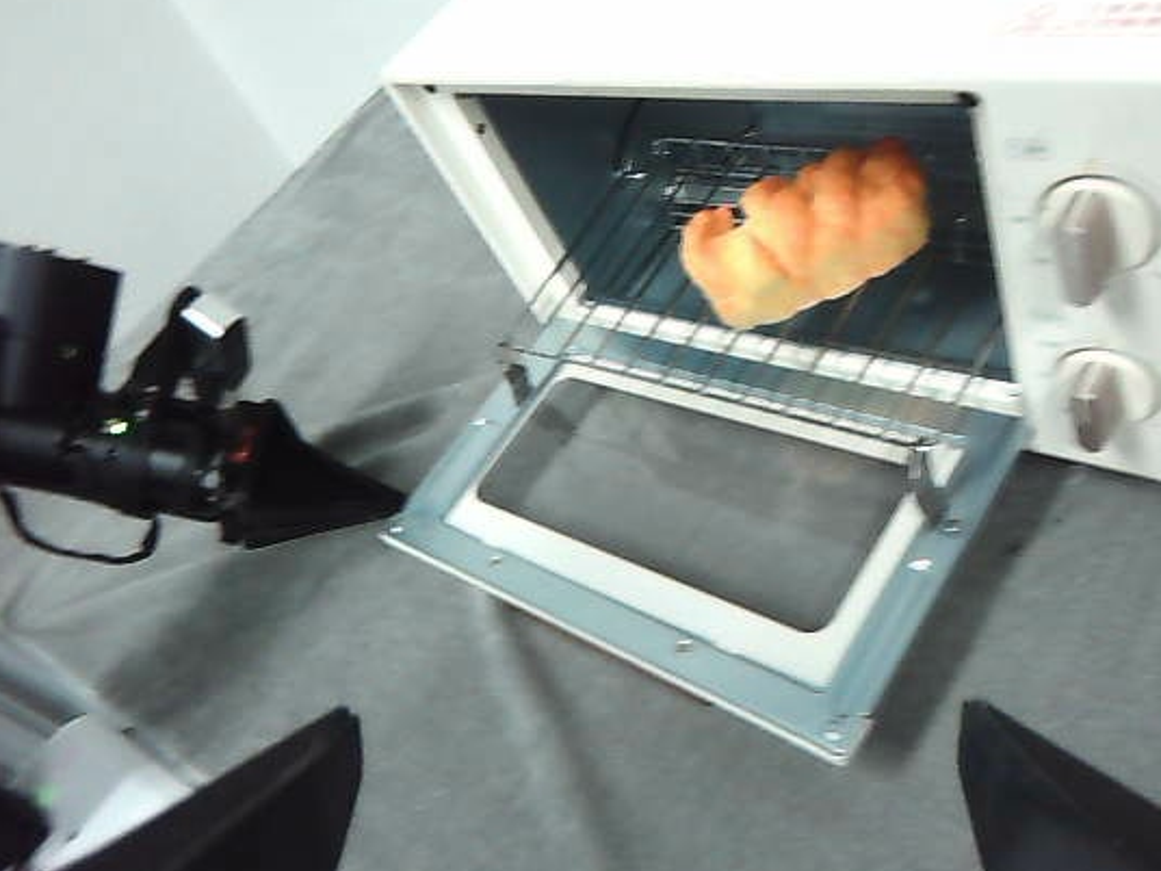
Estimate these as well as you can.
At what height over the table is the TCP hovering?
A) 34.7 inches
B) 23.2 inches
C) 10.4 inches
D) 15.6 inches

C

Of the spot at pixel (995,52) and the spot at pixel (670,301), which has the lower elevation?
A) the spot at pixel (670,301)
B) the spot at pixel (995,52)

A

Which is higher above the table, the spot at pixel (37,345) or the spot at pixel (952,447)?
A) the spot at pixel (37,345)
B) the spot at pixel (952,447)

A

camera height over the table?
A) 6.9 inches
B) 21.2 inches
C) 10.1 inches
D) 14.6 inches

D

